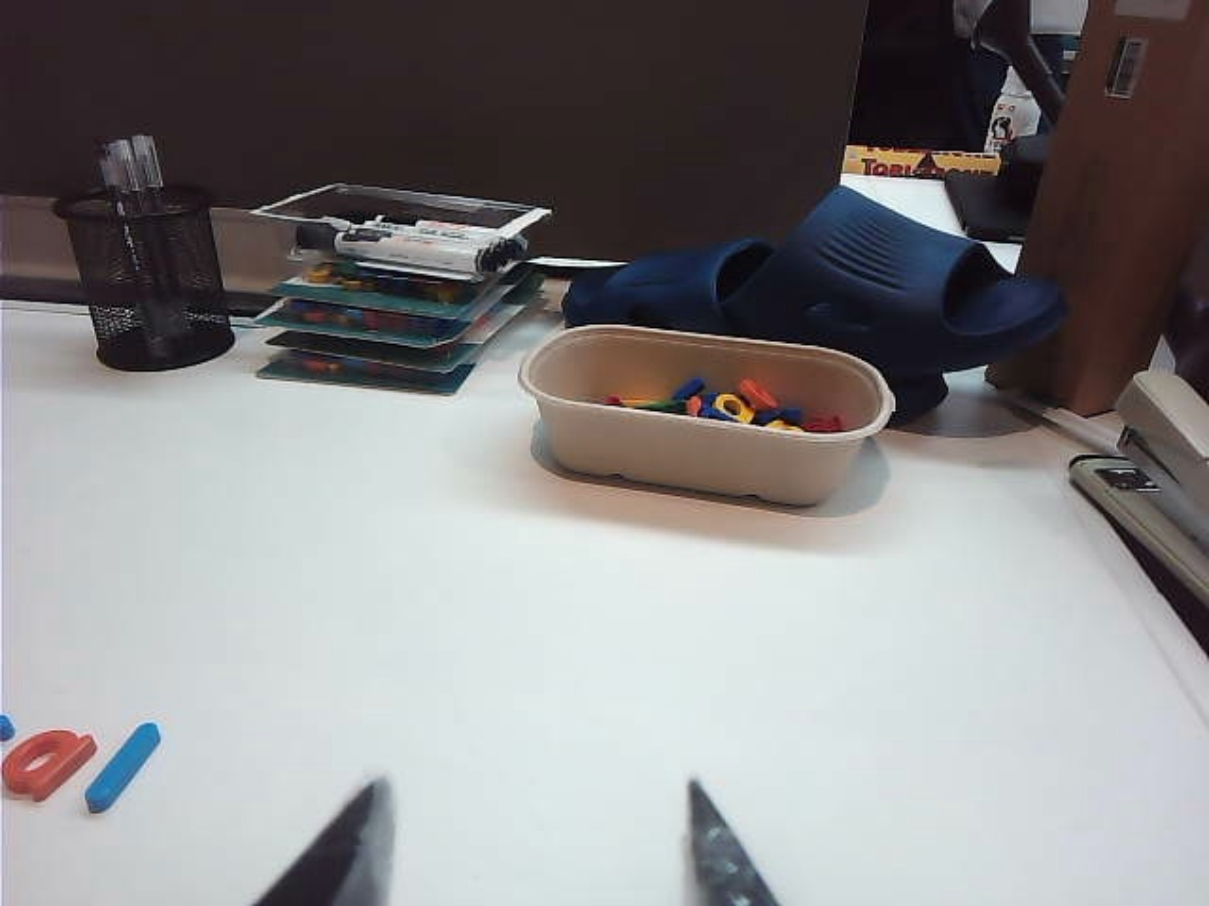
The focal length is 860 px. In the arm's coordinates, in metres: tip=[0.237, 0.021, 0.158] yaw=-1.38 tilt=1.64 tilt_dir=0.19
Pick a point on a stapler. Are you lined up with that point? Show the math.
Stapler: pixel (1153, 489)
Where the gripper would land if lowered vertically: below the picture
Gap right in the picture ≈ 0.272 m
Gap up in the picture ≈ 0.309 m
Picture right, in the arm's axes = (cos(yaw), sin(yaw)) = (cos(-1.38), sin(-1.38)) = (0.190, -0.982)
Picture up, in the arm's axes = (-sin(yaw), cos(yaw)) = (0.982, 0.190)
Move = gap right * picture right + gap up * picture up = 0.272 * (0.190, -0.982) + 0.309 * (0.982, 0.190) = (0.355, -0.208) m
New position = tip + move = (0.237, 0.021) + (0.355, -0.208) = (0.592, -0.187) m
Distance to move = sqrt(0.355^2 + (-0.208)^2) = 0.411 m
Lined up (within 0.02 m)? 0.411 >= 0.02, so no
